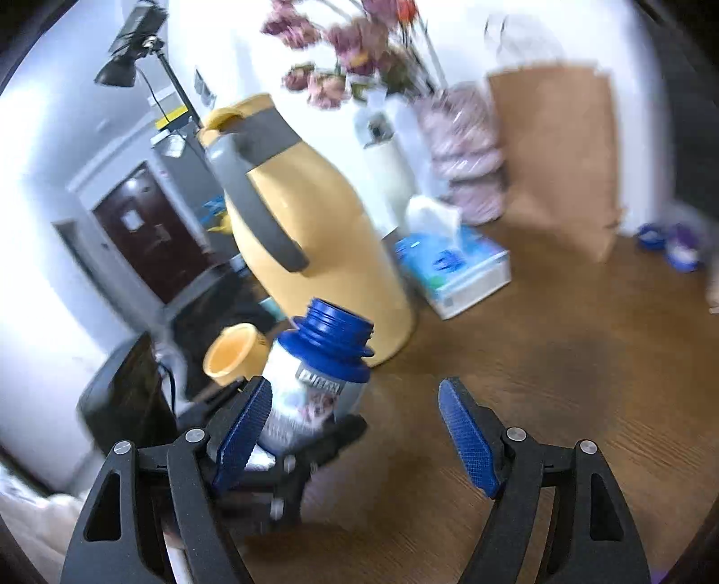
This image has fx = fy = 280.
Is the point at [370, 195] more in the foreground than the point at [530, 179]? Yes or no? no
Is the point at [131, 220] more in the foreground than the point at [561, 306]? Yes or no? no
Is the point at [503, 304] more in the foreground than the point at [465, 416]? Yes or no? no
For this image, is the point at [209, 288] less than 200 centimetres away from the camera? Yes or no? yes
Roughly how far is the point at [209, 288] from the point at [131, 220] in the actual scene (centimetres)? 328.9
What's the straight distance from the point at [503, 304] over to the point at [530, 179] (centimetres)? 21.0
